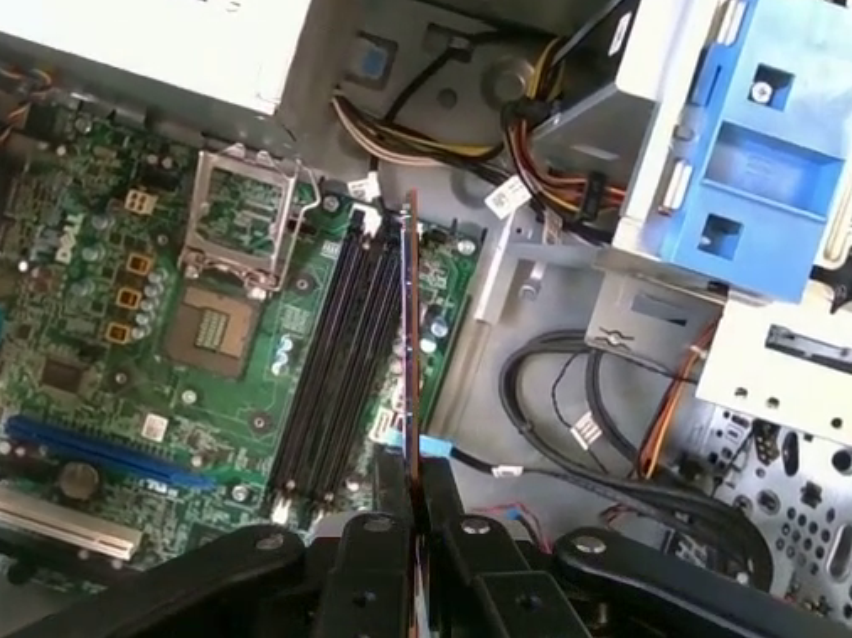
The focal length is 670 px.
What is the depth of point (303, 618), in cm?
10.5
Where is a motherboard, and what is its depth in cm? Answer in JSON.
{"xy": [187, 352], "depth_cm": 33.9}
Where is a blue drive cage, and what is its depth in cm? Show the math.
Pixel: (775, 113)
Edges: (689, 112), (844, 164)
Size in pixels = √((844 − 689)² + (164 − 112)²) = 163 px
True size ≈ 4.4 cm
Depth = focal length × true size / size in pixels = 670 × 4.4 / 163 = 18.1 cm
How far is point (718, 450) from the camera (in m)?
0.343
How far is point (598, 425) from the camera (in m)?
0.326
